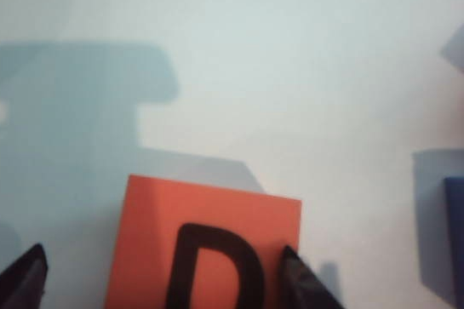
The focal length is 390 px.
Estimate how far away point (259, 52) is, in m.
0.161
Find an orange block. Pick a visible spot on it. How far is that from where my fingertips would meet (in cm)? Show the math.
Where the fingertips would meet: at (161, 260), depth ≈ 9.5 cm
Orange block: at (237, 231), depth ≈ 10.7 cm
Ahead = object depth − fingertip depth = 10.7 − 9.5 = 1.2 cm
Right of the fingertips ≈ 2.0 cm
Down from the fingertips ≈ -0.3 cm
Distance = √(ahead² + right² + down²) = √(1.2² + 2.0² + (-0.3)²) = 2.4 cm
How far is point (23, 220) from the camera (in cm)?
16.0
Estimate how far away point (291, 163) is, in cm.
15.4
